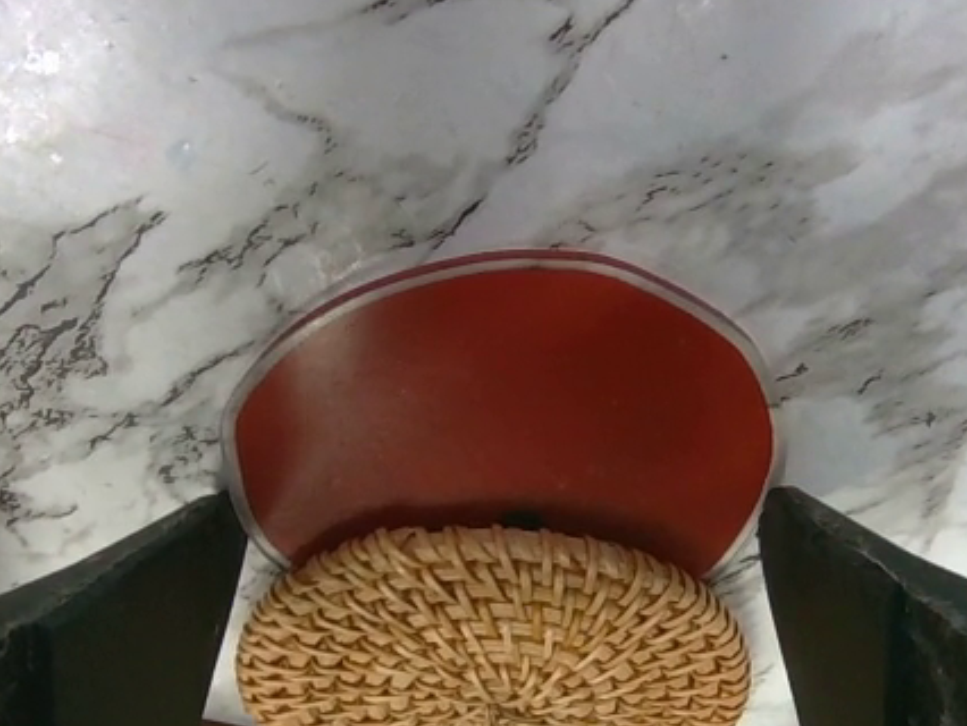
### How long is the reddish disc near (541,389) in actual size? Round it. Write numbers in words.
Eight centimetres.

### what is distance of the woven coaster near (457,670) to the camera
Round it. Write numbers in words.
Sixteen centimetres.

